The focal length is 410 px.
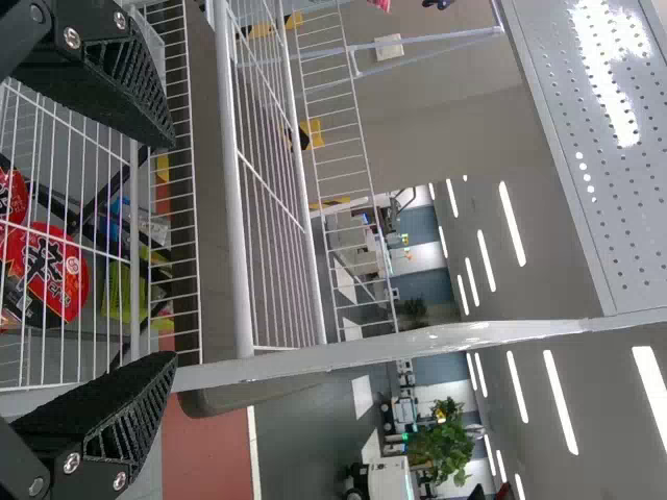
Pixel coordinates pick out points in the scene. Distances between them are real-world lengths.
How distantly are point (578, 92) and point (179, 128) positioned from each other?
604mm

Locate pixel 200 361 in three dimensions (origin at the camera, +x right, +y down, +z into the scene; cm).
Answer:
(-19.1, 16.0, 56.9)

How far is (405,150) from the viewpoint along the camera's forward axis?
2032 mm

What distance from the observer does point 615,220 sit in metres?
0.508

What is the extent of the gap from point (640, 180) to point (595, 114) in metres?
0.107

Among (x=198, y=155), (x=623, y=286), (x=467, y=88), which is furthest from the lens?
(x=467, y=88)

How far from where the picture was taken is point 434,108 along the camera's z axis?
1.730 metres

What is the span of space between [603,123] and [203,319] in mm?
614

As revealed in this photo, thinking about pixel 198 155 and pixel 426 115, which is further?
pixel 426 115

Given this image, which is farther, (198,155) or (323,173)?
(323,173)

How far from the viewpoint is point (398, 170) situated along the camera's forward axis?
2.222m

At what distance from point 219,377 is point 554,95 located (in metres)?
0.561

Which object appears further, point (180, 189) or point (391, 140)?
point (391, 140)

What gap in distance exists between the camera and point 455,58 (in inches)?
68.78

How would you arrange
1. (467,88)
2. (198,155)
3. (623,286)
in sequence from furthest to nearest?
(467,88) → (198,155) → (623,286)

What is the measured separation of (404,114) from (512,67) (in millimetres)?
475

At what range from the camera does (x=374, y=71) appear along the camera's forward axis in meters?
1.645

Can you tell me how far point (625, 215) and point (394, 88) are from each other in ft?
4.687

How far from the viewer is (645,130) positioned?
530 millimetres

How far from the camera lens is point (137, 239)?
621 mm

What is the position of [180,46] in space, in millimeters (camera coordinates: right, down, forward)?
(-280, -359, 725)

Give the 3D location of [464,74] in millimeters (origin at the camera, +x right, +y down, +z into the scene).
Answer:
(531, -731, 1720)

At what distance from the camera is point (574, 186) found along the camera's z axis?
0.527 meters
